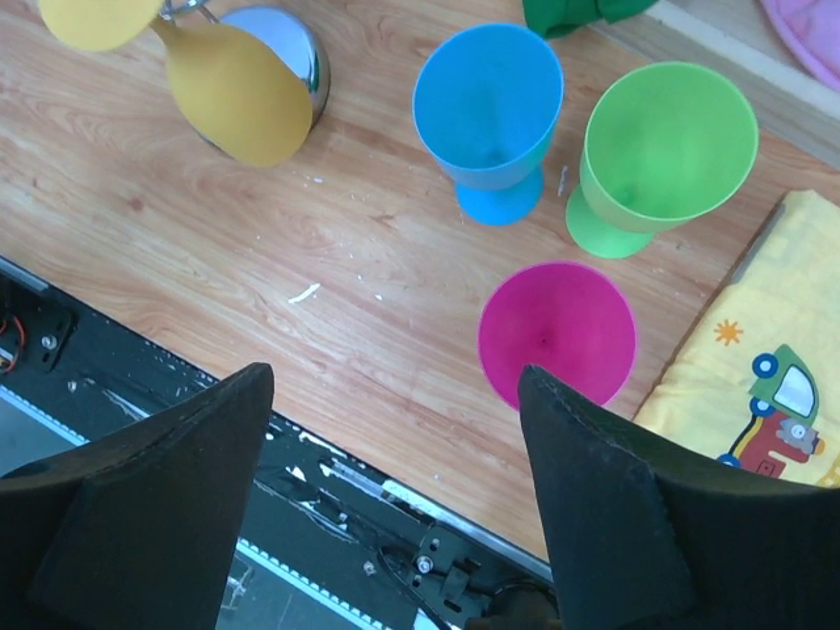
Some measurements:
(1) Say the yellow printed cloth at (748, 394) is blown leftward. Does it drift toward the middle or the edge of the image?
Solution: The middle.
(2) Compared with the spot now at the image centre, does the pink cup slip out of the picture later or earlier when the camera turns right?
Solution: Later.
